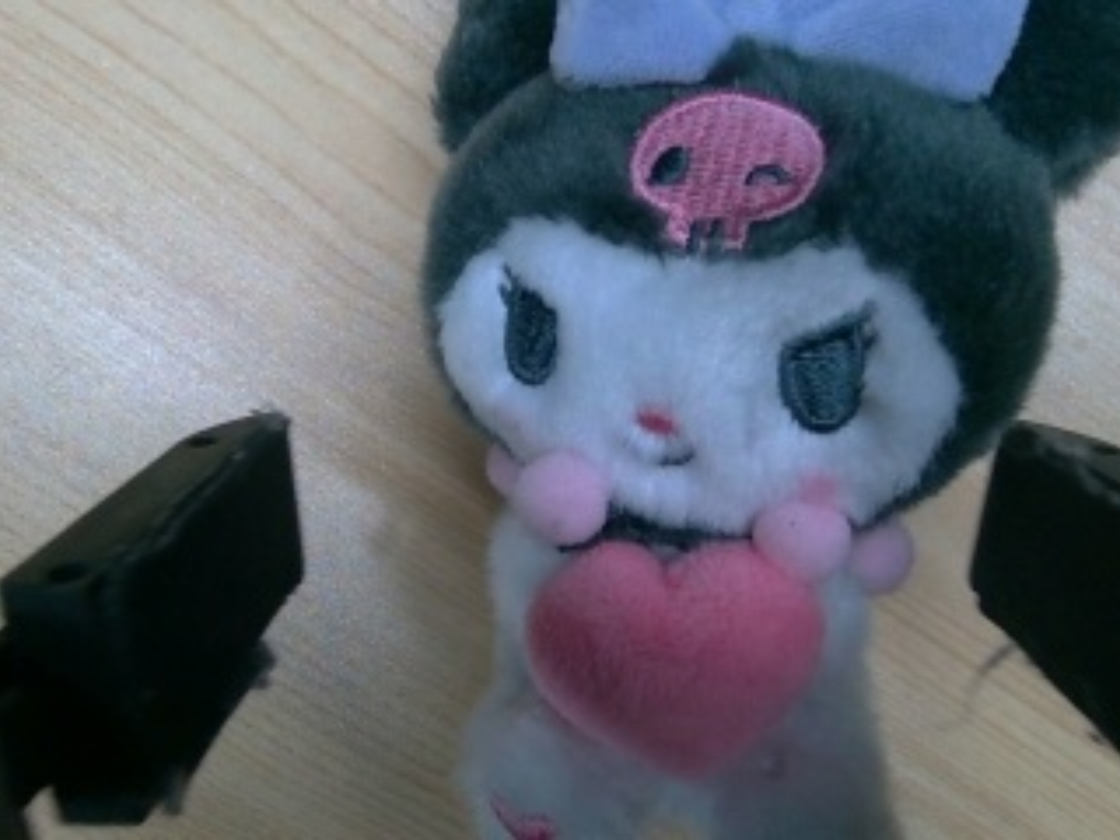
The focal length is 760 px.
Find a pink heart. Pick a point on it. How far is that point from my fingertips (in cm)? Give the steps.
Where the fingertips would meet: at (629, 463), depth ~ 11.2 cm
Pink heart: at (677, 645), depth ~ 7.9 cm
Forward = object depth - fingertip depth = 7.9 - 11.2 = -3.3 cm
Right of the fingertips ~ 0.2 cm
Down from the fingertips ~ 1.7 cm
Total distance = sqrt(forward**2 + right**2 + down**2) = sqrt((-3.3)**2 + 0.2**2 + 1.7**2) = 3.7 cm
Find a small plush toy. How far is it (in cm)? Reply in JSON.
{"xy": [743, 271], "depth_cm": 7.3}
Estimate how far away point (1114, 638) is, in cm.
6.8
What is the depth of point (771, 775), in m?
0.073
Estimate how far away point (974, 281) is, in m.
0.074
